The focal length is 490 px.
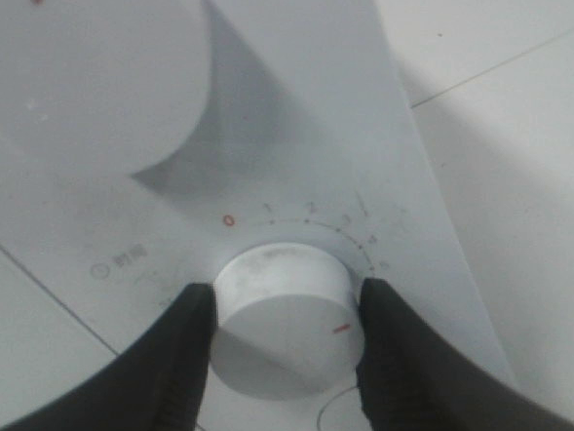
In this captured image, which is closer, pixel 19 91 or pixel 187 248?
pixel 19 91

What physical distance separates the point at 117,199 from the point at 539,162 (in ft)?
0.855

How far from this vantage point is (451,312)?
0.140m

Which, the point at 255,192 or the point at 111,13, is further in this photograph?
the point at 255,192

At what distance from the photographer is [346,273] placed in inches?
4.57

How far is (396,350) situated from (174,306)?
4.5cm

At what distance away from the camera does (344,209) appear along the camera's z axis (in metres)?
0.110

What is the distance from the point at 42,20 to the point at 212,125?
0.034m

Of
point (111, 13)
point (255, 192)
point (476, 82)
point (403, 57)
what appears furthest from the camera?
point (403, 57)

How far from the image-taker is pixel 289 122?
0.317 ft

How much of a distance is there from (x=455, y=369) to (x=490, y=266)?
17.8cm

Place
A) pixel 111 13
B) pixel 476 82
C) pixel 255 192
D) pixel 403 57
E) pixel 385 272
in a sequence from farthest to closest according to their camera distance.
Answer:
pixel 403 57, pixel 476 82, pixel 385 272, pixel 255 192, pixel 111 13

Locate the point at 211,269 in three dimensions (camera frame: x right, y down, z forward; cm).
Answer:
(-1.8, 1.3, 11.6)

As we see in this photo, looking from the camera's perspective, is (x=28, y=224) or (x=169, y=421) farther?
(x=28, y=224)

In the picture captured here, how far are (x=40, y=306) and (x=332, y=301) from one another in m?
0.069

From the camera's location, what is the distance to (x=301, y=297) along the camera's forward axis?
102 millimetres

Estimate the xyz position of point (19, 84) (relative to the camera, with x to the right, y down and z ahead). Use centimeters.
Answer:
(-4.1, -2.0, 7.4)

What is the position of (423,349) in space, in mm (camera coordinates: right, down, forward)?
(24, 23, 88)

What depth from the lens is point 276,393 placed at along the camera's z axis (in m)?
0.117

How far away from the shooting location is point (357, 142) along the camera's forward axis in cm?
10.1

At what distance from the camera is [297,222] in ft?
0.359

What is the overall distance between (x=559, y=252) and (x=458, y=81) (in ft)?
0.692

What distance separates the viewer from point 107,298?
118 mm
